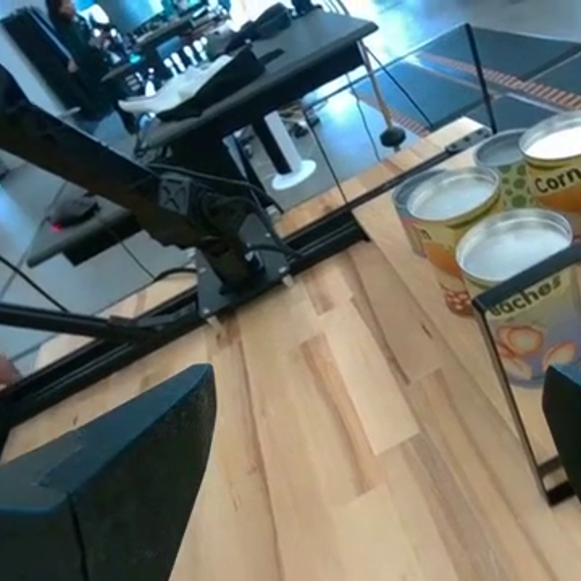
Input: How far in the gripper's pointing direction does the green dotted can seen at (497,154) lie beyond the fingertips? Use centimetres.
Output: The along-axis distance from the fingertips to the green dotted can seen at (497,154) works out to 40.8 cm.
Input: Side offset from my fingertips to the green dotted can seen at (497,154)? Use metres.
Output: The left-right offset of the green dotted can seen at (497,154) with respect to the end effector is 0.139 m to the right.
